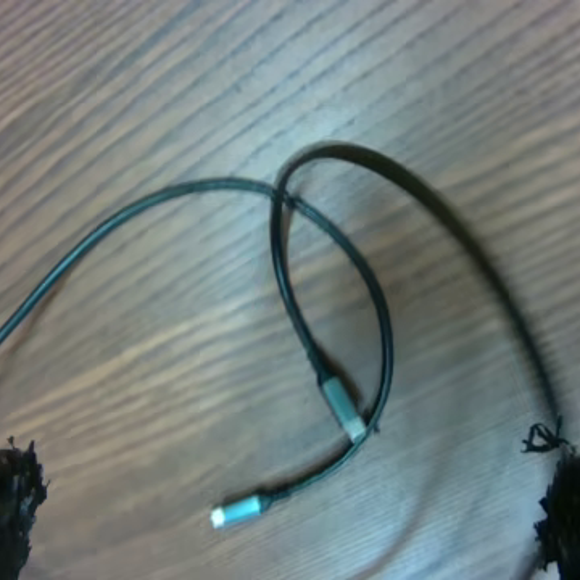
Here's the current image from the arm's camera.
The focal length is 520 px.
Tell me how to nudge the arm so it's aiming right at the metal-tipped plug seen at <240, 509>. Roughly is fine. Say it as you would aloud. Left: three centimetres and down: fourteen centimetres
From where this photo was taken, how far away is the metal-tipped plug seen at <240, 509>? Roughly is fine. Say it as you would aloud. Twenty-six centimetres
